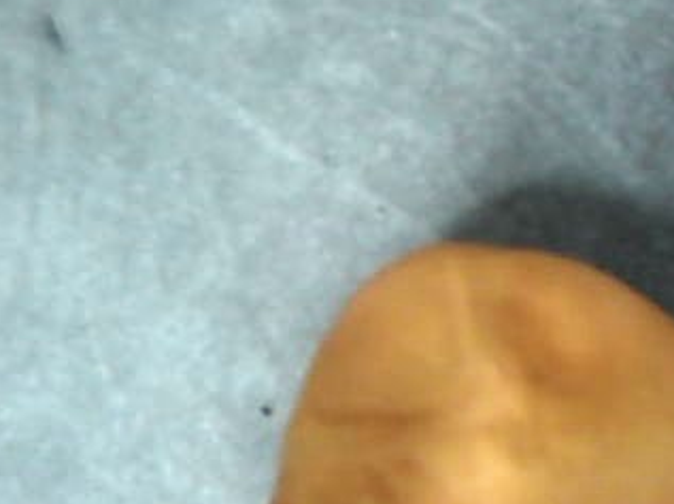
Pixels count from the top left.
Query: Which sits further from the lens, the potato seen at (x=502, y=468) or the spot at (x=609, y=105)?
Result: the spot at (x=609, y=105)
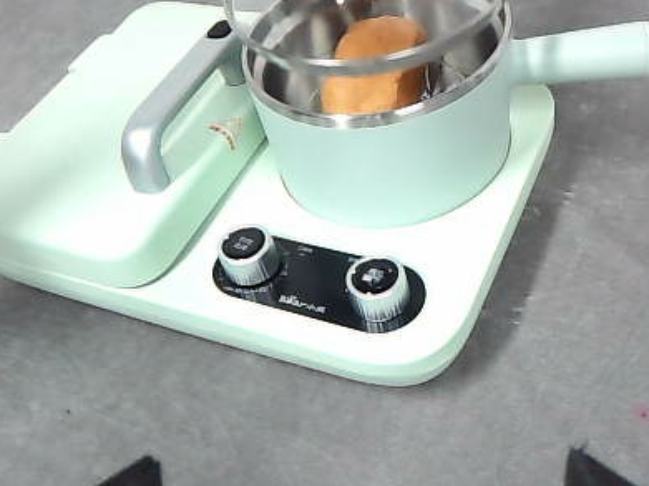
Query: Which sits further from the lens, the spot at (x=351, y=374) or the spot at (x=596, y=471)?
Result: the spot at (x=351, y=374)
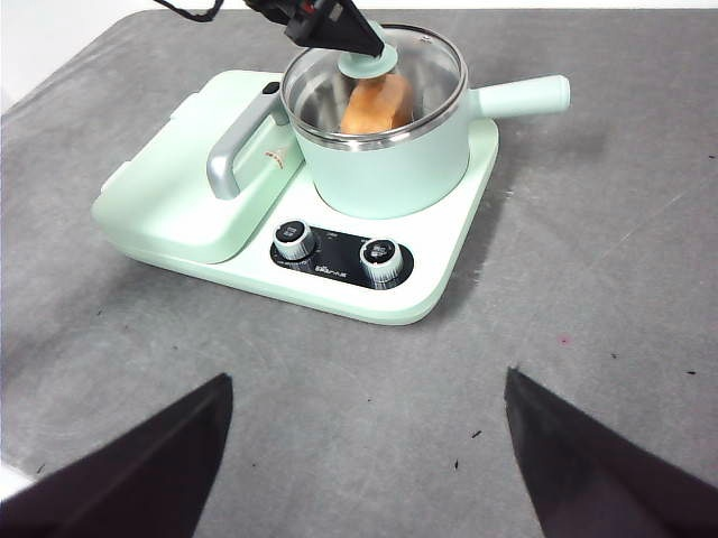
Query: Which sits further from the lens, the spot at (x=195, y=458) or the spot at (x=217, y=166)?
Result: the spot at (x=217, y=166)
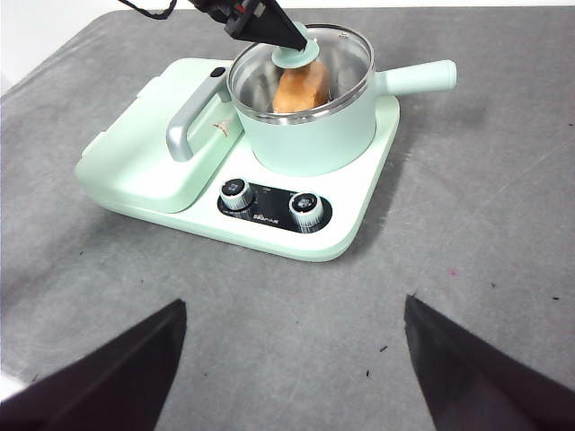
Query: Which sits further from the lens, the spot at (x=375, y=108) or the orange-brown potato seen at (x=301, y=85)?
Result: the spot at (x=375, y=108)
